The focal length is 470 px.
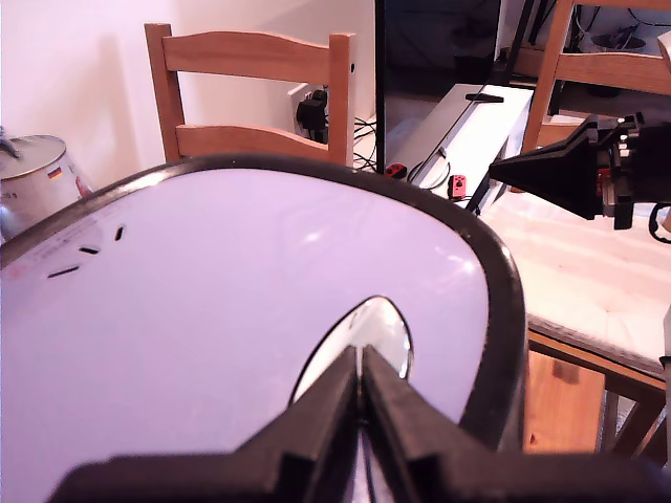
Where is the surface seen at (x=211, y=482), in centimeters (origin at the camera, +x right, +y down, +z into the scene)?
(-1.4, 2.7, 5.4)

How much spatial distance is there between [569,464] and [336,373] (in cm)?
6.3

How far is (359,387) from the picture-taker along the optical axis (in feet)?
0.38

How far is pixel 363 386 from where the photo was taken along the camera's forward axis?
115mm

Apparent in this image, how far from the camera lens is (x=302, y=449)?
8.0 centimetres

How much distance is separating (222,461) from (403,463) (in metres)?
0.03

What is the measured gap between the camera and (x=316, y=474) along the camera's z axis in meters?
0.07

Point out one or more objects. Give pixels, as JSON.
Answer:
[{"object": "metal pot", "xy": [37, 183]}, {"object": "large metal button", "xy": [386, 327]}]

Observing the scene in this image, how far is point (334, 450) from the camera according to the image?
0.09m

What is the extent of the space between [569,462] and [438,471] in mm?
15

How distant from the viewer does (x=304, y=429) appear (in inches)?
3.40

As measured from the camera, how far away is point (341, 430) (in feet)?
0.31

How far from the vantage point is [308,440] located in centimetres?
8.3

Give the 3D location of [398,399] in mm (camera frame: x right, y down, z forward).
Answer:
(12, 31, 97)
